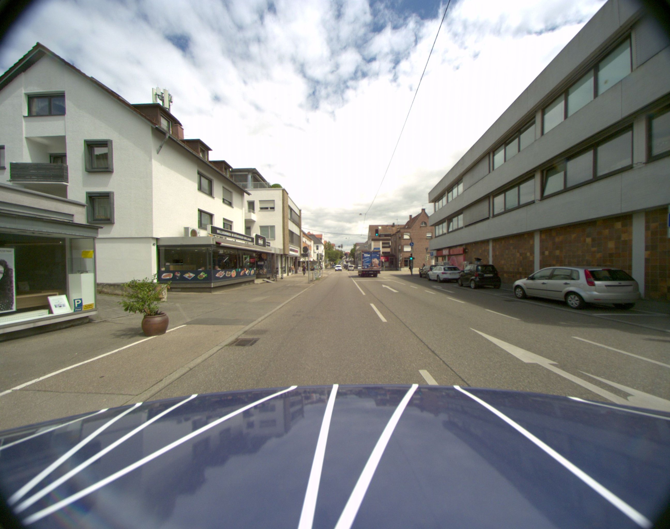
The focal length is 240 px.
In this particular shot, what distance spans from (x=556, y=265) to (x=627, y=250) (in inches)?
141

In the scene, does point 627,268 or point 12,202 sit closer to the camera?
point 12,202

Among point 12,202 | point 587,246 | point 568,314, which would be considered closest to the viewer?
point 12,202

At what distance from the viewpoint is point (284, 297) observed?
12283 millimetres

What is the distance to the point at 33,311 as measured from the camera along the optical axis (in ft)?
17.4

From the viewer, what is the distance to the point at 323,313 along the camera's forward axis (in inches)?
328

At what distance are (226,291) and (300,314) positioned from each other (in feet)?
27.2

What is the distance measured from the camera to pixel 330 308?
29.8ft

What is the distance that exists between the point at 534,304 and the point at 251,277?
1682 centimetres

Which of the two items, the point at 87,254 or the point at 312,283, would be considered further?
the point at 312,283

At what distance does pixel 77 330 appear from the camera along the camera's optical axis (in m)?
5.85

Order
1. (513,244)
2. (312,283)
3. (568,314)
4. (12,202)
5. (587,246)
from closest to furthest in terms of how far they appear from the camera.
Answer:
1. (12,202)
2. (568,314)
3. (587,246)
4. (513,244)
5. (312,283)

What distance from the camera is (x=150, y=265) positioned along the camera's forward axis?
12.4 metres

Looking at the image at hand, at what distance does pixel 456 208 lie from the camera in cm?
2548

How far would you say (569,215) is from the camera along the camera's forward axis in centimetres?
1141

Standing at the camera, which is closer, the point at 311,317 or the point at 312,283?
the point at 311,317

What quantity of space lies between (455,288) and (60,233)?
18525 millimetres

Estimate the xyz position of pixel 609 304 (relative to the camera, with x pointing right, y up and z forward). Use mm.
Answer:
(8373, -1137, 7198)

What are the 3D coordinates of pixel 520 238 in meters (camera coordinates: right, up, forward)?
(12.47, 1.97, 15.91)

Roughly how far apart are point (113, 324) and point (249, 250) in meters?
10.7

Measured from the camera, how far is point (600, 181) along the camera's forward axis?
1059cm

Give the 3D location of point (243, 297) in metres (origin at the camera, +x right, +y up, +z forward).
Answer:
(-4.86, -1.57, 12.30)

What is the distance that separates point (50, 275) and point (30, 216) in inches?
65.7
